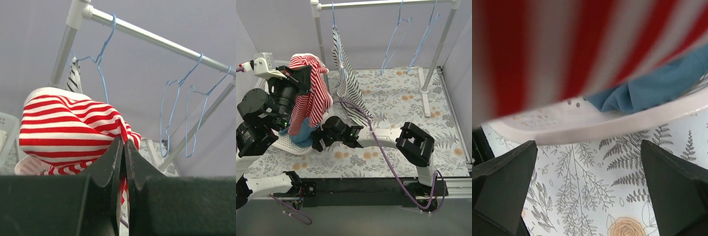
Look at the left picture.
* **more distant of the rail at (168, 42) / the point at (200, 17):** point at (200, 17)
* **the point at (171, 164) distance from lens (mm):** 1009
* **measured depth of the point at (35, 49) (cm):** 62
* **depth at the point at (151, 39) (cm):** 42
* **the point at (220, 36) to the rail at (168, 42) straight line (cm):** 44
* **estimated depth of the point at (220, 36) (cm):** 74
